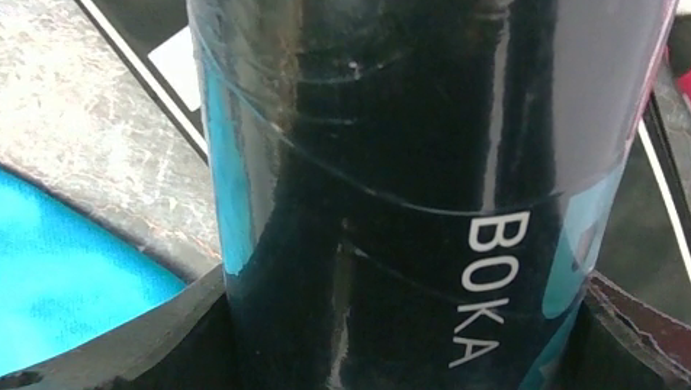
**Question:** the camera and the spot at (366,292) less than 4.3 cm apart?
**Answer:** no

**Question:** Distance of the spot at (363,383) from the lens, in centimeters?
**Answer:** 9.0 cm

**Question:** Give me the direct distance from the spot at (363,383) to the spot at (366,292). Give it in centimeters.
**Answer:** 1.7 cm

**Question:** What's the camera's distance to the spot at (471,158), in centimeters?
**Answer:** 6.7 cm

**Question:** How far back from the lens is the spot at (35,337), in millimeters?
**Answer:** 267 mm

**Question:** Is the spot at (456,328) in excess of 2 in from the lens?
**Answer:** yes

